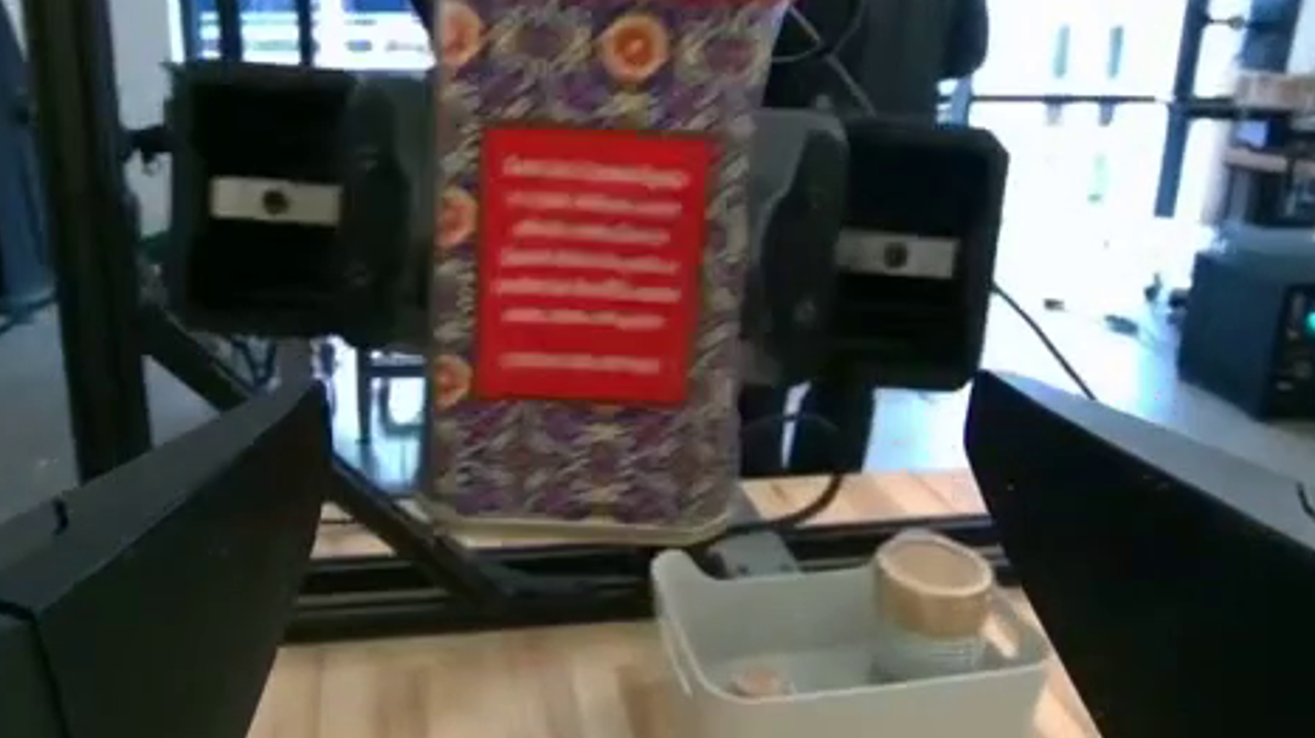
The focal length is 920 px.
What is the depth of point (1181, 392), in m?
3.19
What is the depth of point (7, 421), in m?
2.87
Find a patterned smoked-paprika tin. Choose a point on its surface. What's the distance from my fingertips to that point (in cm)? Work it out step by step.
Where the fingertips would meet: at (676, 425), depth ≈ 10.9 cm
Patterned smoked-paprika tin: at (606, 9), depth ≈ 10.9 cm
Ahead = object depth - fingertip depth = 10.9 - 10.9 = 0.0 cm
Right of the fingertips ≈ -0.8 cm
Down from the fingertips ≈ -4.9 cm
Total distance = sqrt(ahead^2 + right^2 + down^2) = sqrt(0.0^2 + (-0.8)^2 + (-4.9)^2) = 5.0 cm
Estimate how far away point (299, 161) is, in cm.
20.8
